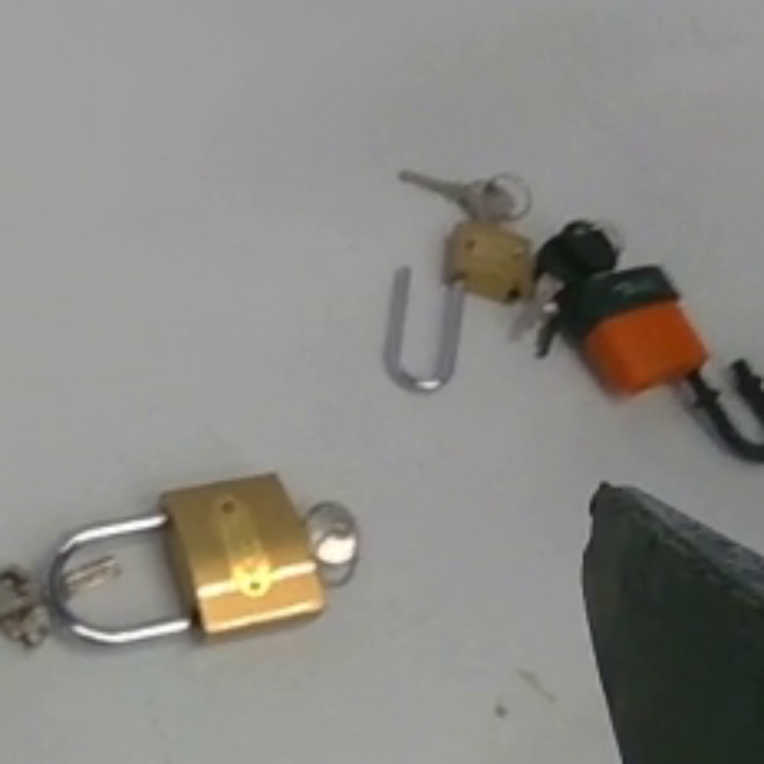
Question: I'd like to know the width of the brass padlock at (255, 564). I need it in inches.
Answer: roughly 1.8in

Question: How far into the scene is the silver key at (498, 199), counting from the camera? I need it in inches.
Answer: roughly 20.2in

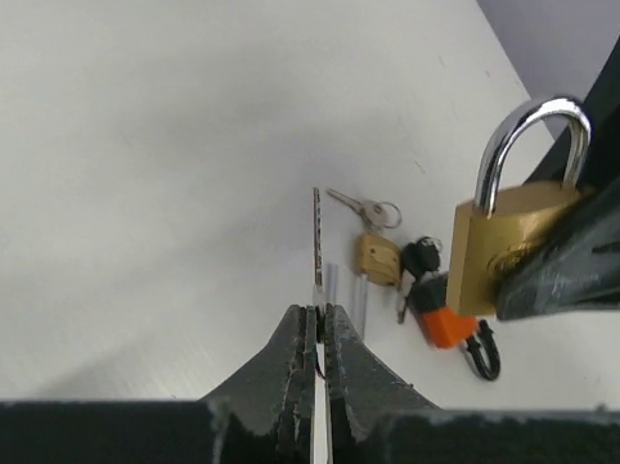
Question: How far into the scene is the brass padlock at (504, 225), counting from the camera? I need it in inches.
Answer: roughly 5.9in

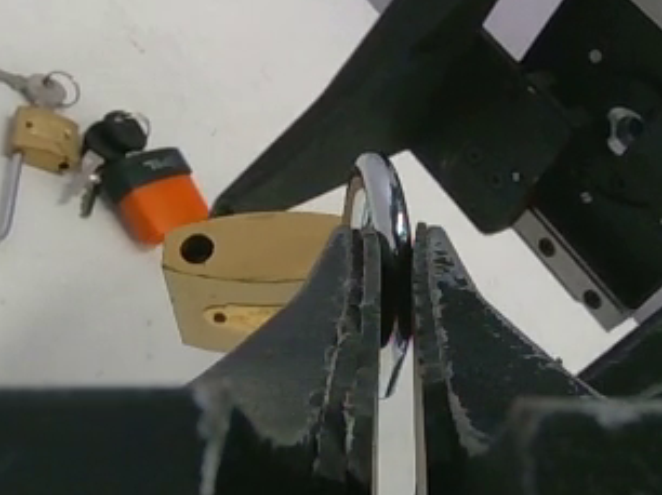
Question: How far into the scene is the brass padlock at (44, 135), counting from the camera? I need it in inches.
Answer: roughly 15.5in

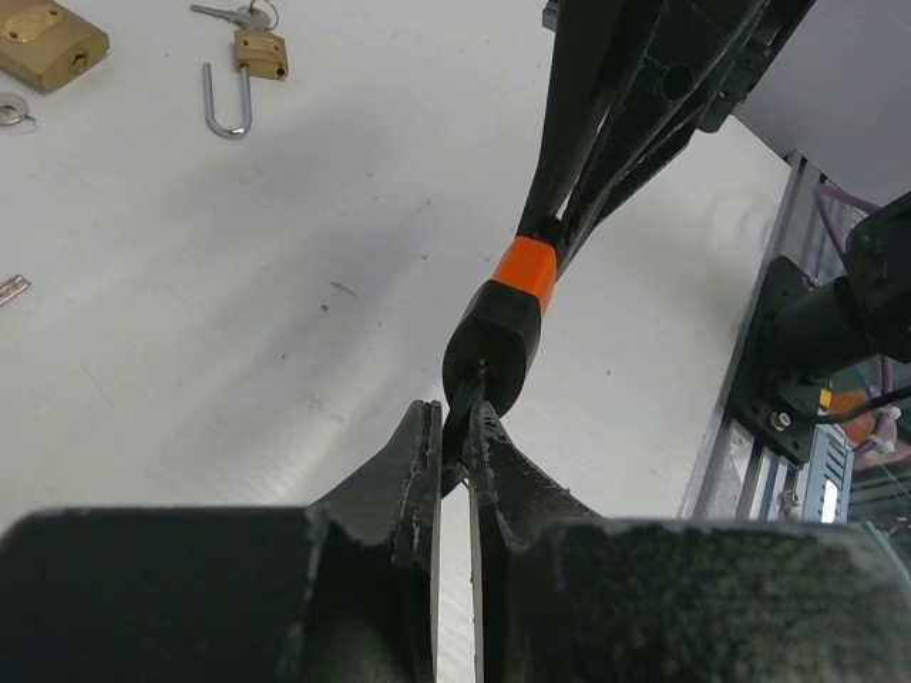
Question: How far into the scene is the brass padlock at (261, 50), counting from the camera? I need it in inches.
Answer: roughly 13.2in

